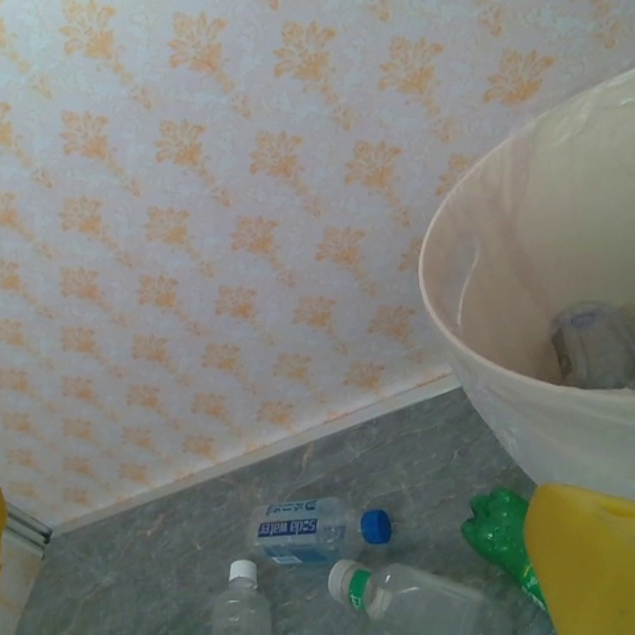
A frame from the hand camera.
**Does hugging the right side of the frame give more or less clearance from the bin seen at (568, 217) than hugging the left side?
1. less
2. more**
1

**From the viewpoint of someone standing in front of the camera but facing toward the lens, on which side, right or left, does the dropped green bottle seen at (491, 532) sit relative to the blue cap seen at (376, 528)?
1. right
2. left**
2

